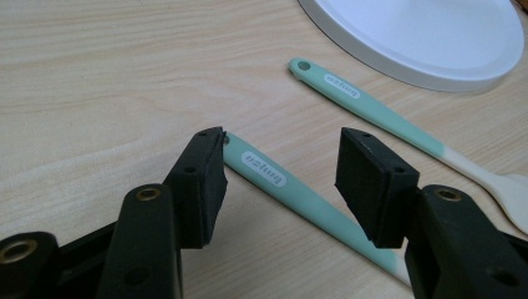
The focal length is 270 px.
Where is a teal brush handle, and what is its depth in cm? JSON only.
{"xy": [244, 158], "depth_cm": 12.8}
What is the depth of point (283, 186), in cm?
12.6
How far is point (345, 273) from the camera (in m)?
0.121
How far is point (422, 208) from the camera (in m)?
0.070
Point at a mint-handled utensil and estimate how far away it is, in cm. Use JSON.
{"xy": [507, 187], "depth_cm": 16.3}
